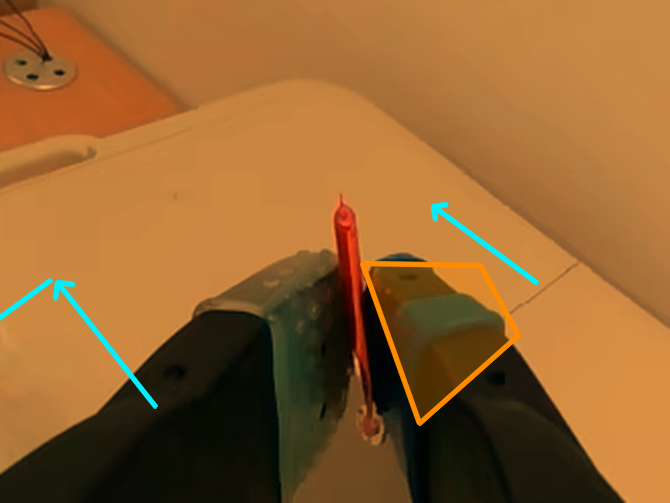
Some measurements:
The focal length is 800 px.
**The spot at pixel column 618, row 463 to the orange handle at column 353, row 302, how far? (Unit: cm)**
39.1 centimetres

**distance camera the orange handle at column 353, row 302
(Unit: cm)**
12.7 centimetres

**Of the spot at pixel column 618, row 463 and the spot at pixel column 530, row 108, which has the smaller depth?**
the spot at pixel column 618, row 463

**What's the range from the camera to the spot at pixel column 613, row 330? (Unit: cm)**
53.9 centimetres

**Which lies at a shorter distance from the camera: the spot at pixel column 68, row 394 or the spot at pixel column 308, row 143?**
the spot at pixel column 68, row 394

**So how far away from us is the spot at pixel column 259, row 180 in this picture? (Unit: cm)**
57.2 centimetres

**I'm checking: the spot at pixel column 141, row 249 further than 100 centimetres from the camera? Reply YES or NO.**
NO

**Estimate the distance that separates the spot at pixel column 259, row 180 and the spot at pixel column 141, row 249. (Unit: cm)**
10.6 centimetres

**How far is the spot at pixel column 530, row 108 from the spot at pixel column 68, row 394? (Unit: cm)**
41.3 centimetres

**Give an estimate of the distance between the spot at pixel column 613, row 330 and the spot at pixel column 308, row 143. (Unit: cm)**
26.4 centimetres

